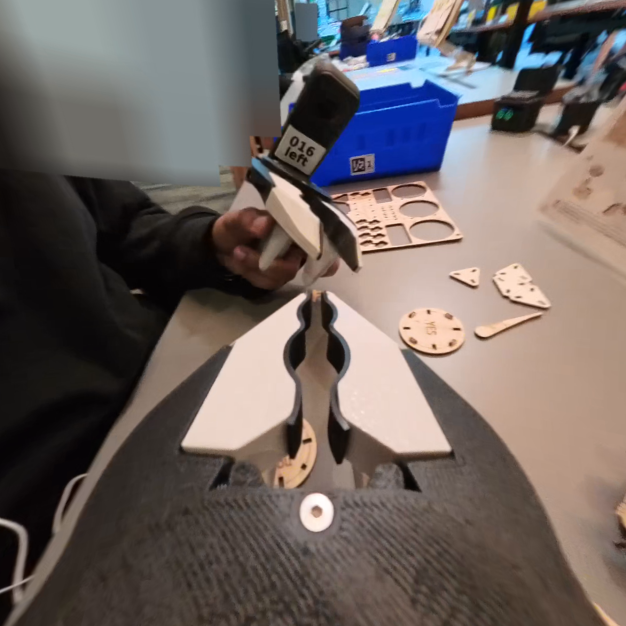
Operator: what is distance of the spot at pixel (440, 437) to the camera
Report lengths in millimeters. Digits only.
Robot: 66
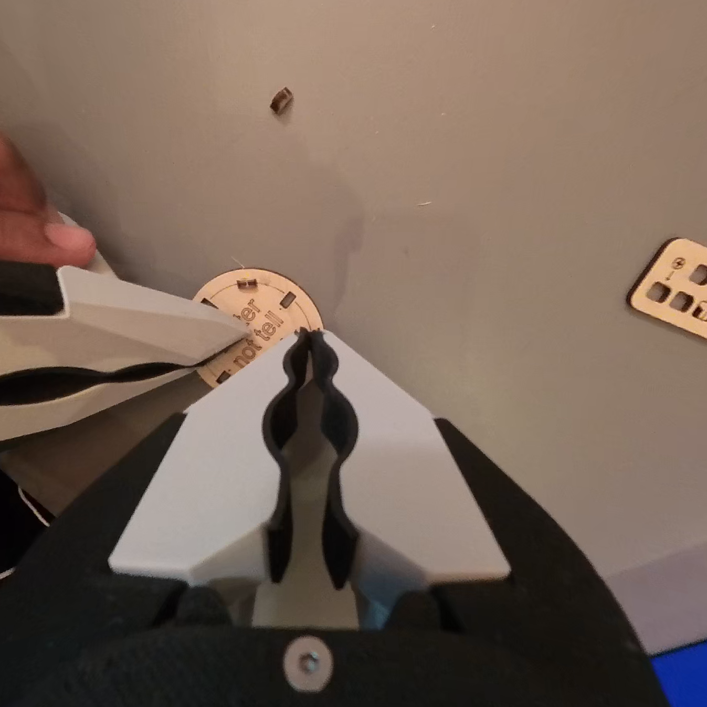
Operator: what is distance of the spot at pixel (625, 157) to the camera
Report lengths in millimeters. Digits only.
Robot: 144
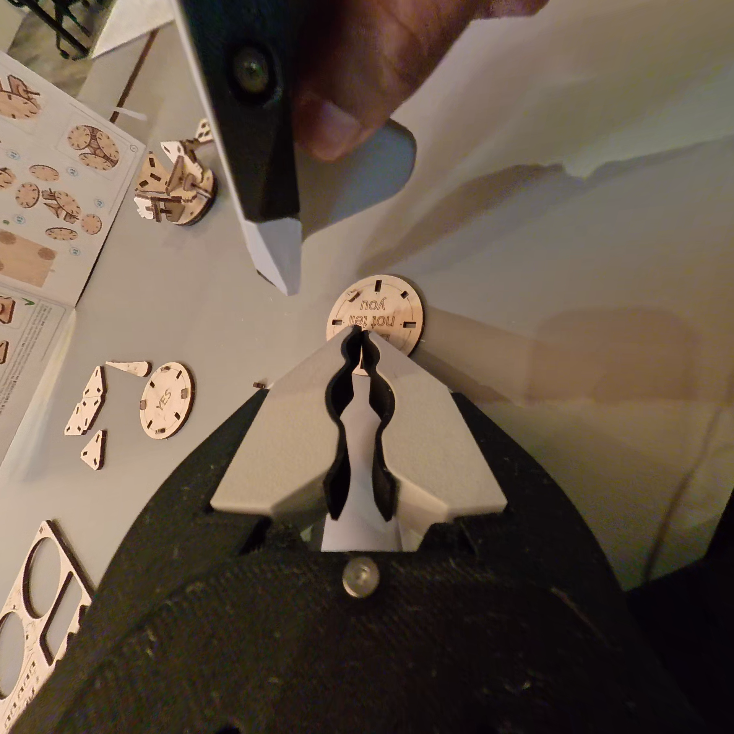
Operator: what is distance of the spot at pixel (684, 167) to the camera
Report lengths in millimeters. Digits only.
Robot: 115
